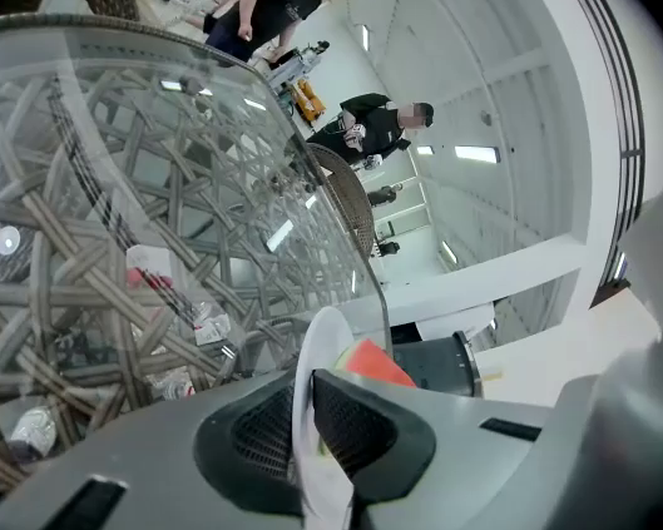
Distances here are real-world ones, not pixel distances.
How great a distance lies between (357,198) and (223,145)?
781mm

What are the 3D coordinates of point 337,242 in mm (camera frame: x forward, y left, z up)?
(320, -11, 38)

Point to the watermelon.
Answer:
(380, 365)

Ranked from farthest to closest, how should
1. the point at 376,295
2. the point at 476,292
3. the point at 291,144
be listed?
1. the point at 476,292
2. the point at 376,295
3. the point at 291,144

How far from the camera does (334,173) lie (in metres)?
0.791

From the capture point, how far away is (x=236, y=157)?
14.4 centimetres

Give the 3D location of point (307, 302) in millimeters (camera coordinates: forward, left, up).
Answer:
(179, 23, -36)

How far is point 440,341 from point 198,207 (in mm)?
1438

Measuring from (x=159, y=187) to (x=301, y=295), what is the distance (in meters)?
0.137

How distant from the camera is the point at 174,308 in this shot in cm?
6.7

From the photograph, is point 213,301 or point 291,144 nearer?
point 213,301

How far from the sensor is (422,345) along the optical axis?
1.177m

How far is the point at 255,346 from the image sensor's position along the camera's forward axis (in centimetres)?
10.4

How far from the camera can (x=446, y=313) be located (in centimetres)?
133.2

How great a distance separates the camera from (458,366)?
3.051ft

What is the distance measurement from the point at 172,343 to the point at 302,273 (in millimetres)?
136

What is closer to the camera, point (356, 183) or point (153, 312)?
point (153, 312)

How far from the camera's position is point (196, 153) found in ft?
0.339
